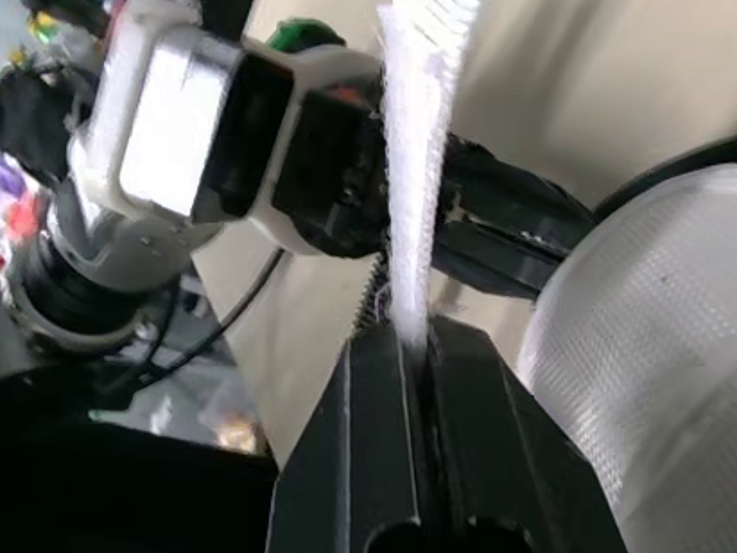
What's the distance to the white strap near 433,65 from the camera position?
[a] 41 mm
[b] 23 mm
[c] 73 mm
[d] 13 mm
[c]
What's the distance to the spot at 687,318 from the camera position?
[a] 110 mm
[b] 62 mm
[a]
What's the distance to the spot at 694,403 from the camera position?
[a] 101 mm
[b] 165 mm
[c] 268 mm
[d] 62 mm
[a]
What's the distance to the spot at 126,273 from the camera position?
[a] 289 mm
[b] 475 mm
[a]
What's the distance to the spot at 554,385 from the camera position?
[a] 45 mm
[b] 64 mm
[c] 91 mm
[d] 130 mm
[d]
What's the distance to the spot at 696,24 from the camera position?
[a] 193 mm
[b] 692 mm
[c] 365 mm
[a]
